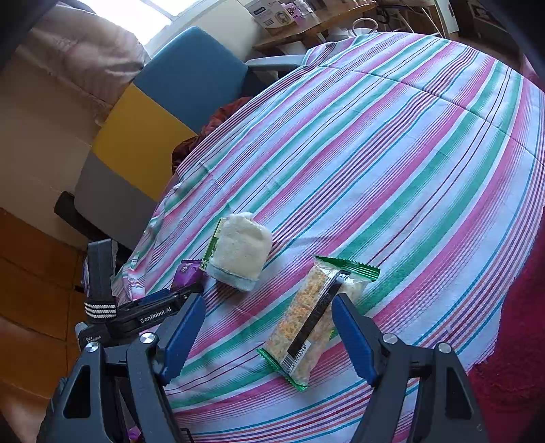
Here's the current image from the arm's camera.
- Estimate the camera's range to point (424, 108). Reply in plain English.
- It's about 16.4 centimeters away.
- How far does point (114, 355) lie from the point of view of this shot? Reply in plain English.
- Point (114, 355) sits about 6.0 centimeters away.
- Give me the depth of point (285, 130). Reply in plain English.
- 30.0 centimeters.
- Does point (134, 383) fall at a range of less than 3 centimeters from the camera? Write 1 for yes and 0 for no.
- 0
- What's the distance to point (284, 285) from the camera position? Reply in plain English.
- Roughly 20.3 centimeters.
